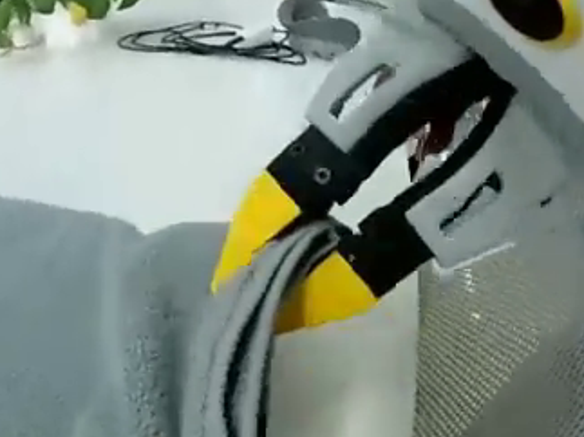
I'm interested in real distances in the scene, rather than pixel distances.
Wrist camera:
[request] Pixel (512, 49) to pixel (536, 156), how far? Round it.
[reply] About 3 cm.
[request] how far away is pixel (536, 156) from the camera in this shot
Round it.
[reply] About 10 cm from the camera.
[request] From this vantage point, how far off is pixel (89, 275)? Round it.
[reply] 17 cm from the camera.
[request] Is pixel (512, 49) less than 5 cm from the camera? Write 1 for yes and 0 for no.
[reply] 0
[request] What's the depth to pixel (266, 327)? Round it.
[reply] It's roughly 11 cm from the lens.
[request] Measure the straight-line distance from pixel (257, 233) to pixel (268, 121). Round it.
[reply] Just about 27 cm.
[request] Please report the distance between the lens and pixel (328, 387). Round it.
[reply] Looks like 17 cm.
